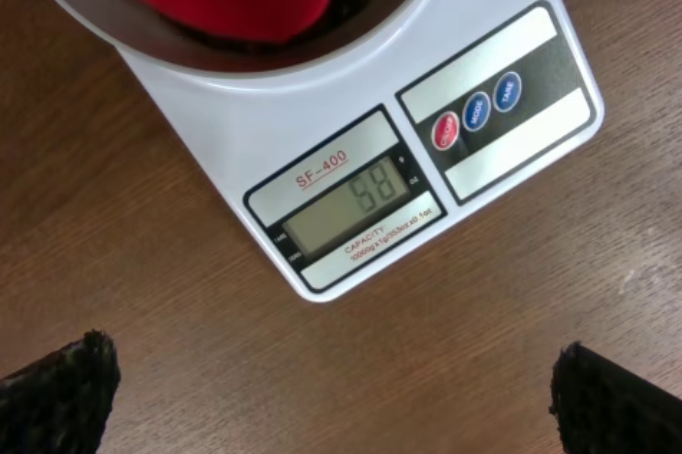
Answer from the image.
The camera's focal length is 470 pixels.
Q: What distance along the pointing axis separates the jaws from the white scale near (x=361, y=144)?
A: Approximately 4.3 inches.
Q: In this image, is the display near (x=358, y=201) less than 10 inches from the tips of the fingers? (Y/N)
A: Y.
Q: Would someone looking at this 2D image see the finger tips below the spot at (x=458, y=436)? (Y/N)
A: N.
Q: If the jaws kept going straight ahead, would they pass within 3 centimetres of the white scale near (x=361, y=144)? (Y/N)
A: Y.
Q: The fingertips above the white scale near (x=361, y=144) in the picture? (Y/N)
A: N.
